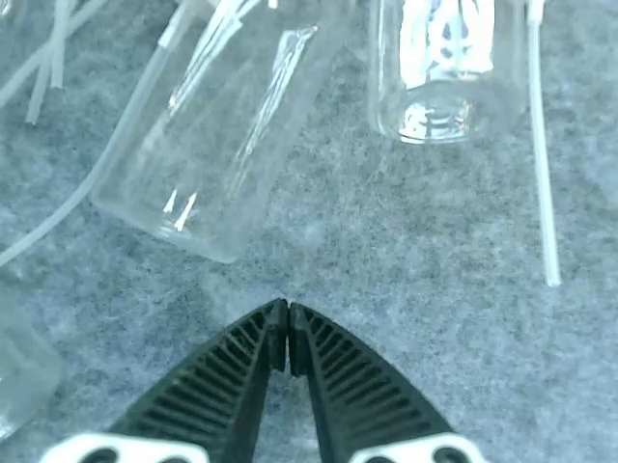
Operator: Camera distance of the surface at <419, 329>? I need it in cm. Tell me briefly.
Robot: The distance between the lens and the surface at <419, 329> is 13.1 cm.
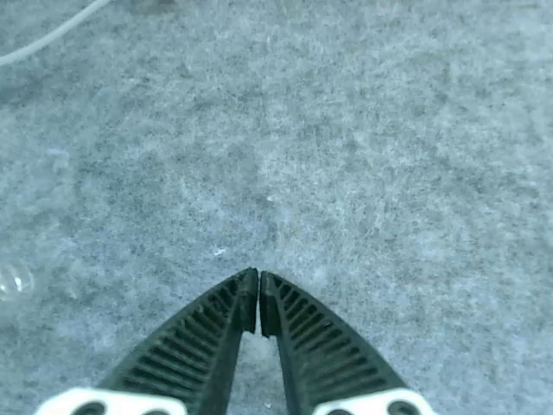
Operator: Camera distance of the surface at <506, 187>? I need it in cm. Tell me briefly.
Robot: The distance between the lens and the surface at <506, 187> is 15.2 cm.
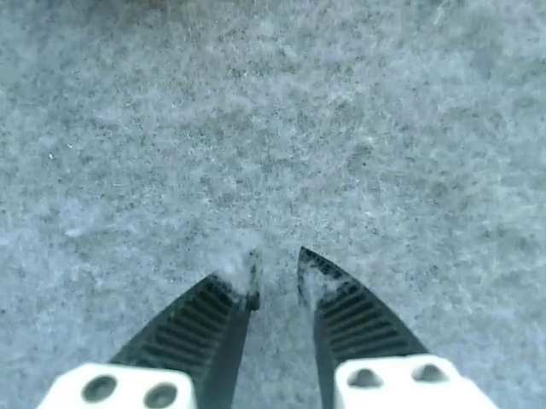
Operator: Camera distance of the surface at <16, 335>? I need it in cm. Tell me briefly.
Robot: The distance between the lens and the surface at <16, 335> is 14.5 cm.
